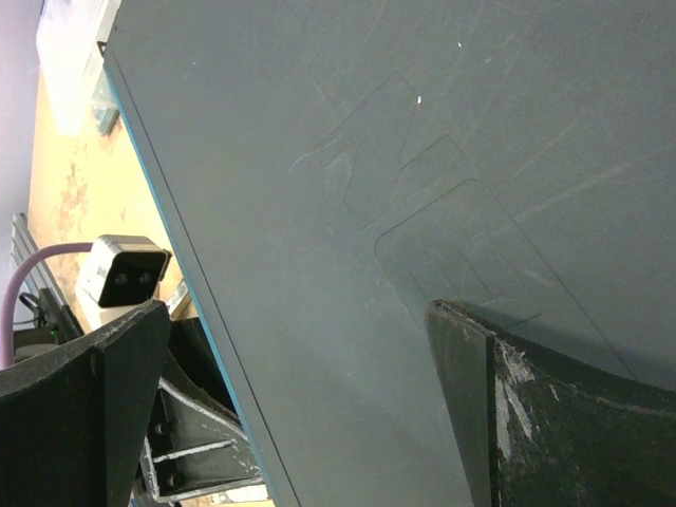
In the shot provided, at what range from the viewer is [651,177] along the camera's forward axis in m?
0.113

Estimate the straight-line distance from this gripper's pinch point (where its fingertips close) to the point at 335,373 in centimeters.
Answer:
4.3

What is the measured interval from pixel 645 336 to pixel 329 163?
0.121 metres

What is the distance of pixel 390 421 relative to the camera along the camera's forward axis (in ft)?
0.545

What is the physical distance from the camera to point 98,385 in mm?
93

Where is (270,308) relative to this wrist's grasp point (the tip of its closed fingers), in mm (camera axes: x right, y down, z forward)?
(-19, -3, 63)

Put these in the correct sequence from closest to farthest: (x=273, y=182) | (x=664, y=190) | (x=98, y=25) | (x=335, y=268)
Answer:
(x=664, y=190) → (x=335, y=268) → (x=273, y=182) → (x=98, y=25)

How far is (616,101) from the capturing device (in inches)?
4.63

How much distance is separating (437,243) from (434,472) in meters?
0.077

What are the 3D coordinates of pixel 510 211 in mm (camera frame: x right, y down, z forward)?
(49, -12, 136)

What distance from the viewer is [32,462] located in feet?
0.229

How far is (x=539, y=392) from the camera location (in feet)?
0.275

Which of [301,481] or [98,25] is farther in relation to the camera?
[98,25]

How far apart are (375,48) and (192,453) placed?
22.4cm

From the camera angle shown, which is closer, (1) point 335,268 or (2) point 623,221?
(2) point 623,221

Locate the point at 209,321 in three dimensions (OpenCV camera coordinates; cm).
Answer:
(-7.1, 3.7, 24.6)

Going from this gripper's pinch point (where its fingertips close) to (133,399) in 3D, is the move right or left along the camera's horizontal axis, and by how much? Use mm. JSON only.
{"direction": "left", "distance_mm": 40}

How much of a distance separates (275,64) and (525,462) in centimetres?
18.4

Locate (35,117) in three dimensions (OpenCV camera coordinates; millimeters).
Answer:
(-450, -202, 646)

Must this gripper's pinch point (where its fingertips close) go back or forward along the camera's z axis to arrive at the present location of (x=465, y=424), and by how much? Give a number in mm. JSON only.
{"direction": "back", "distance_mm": 26}

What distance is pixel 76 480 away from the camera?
0.084 m

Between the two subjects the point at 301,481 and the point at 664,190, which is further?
the point at 301,481

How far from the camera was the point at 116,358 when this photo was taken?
0.101 metres

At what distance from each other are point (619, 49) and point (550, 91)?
1.7 cm

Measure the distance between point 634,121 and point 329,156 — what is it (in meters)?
0.105

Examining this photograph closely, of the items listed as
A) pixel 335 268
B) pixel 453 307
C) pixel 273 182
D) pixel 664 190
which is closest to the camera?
pixel 664 190

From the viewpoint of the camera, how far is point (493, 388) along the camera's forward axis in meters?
0.103
